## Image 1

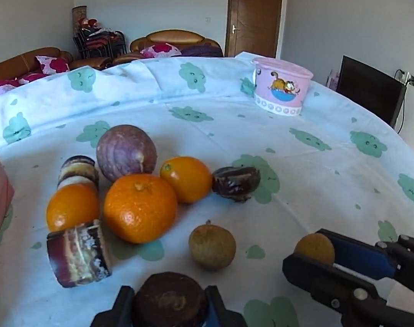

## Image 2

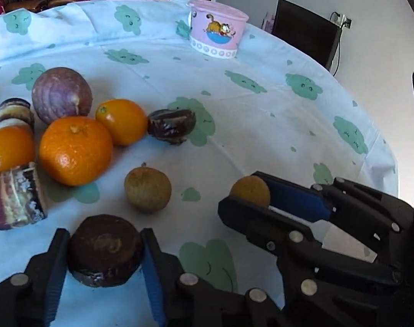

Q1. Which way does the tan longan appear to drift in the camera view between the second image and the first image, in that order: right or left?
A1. Right.

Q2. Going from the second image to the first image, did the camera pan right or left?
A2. Left.

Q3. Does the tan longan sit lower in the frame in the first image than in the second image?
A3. Yes.

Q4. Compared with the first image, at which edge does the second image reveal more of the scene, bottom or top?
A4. Bottom.

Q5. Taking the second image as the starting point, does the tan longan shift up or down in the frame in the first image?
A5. Down.

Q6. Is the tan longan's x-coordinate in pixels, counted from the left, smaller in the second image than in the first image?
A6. Yes.

